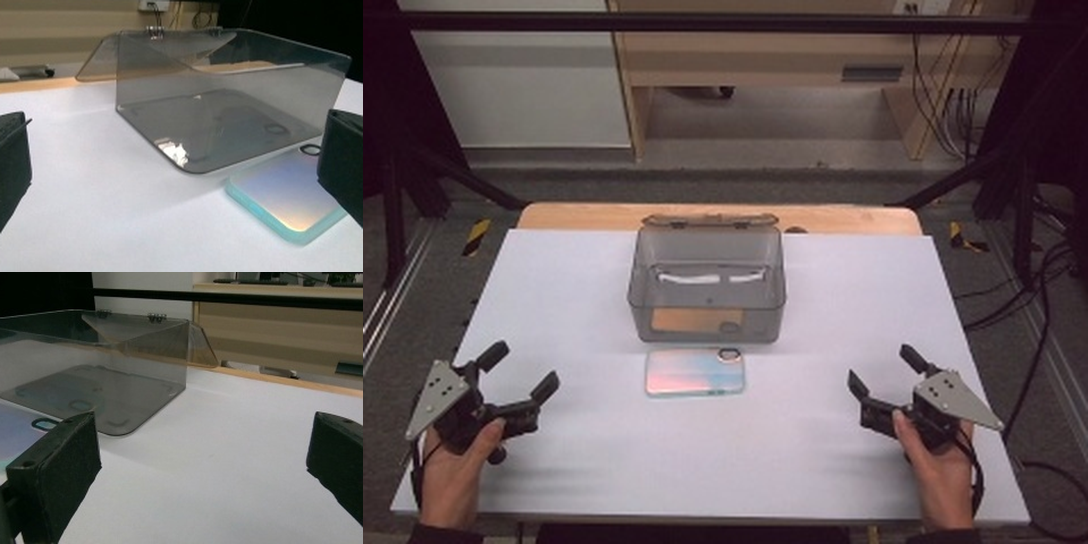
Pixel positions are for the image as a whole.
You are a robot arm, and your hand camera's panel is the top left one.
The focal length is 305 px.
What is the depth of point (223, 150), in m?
0.28
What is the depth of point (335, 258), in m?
0.20
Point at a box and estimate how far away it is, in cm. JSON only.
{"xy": [223, 94], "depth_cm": 25.0}
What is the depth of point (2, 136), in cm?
7.5
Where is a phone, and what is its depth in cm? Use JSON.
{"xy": [293, 194], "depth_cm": 26.2}
